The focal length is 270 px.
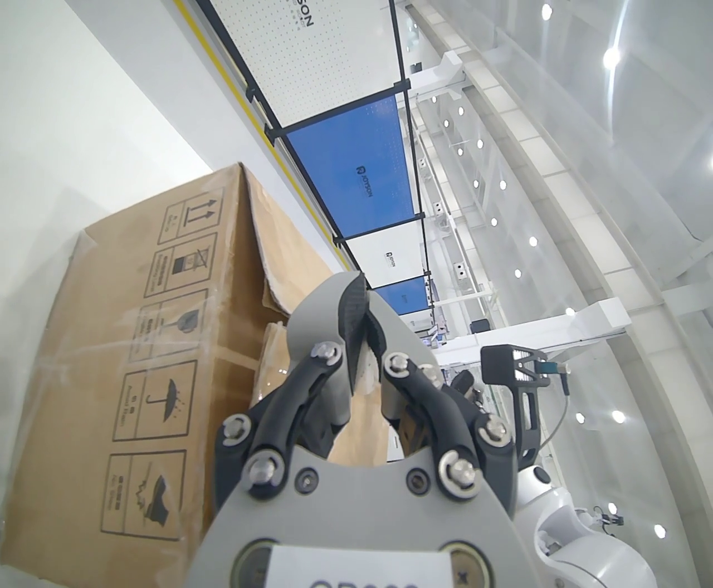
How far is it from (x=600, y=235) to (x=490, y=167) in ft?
10.95

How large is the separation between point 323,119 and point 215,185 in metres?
2.30

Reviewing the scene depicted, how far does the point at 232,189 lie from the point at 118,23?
152.8 centimetres

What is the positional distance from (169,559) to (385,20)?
2.33 m

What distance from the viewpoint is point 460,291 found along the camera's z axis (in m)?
7.63

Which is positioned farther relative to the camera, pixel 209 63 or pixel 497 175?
pixel 497 175

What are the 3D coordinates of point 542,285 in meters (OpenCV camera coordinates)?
(4.846, -0.233, 7.113)

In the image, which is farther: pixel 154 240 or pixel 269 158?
pixel 269 158

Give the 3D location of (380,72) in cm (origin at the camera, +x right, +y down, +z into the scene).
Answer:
(11.5, -156.1, 181.0)

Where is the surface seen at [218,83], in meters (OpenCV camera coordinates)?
(-0.884, -1.275, 1.531)

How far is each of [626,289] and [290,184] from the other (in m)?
7.65

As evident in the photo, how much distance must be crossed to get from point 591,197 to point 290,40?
7.71m

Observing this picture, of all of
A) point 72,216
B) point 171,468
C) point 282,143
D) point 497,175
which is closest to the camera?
point 171,468

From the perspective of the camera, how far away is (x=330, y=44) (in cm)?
163.2

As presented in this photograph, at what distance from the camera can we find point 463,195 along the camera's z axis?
813.1 cm

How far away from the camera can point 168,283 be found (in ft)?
0.49

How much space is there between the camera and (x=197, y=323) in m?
0.13

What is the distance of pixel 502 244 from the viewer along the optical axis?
785.9 cm

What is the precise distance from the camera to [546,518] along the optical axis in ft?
0.62

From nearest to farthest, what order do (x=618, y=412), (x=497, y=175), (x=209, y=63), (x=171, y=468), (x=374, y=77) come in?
(x=171, y=468)
(x=209, y=63)
(x=374, y=77)
(x=618, y=412)
(x=497, y=175)

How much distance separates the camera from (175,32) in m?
1.23

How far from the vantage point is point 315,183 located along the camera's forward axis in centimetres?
257.3

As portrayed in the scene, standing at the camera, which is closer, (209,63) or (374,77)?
(209,63)
